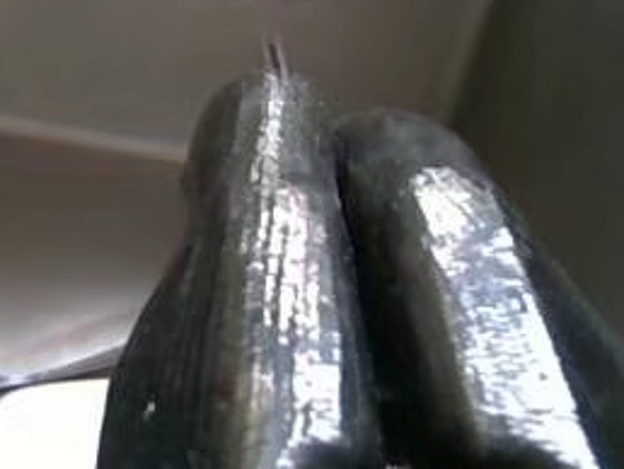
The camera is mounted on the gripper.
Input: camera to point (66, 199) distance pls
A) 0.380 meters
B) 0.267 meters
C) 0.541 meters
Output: C)
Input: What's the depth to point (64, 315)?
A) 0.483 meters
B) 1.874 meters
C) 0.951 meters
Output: A)
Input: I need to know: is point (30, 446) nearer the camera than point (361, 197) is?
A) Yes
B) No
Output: B)
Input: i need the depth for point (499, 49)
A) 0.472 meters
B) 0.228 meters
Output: A)
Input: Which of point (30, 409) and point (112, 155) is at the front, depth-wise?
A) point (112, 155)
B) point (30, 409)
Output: B)
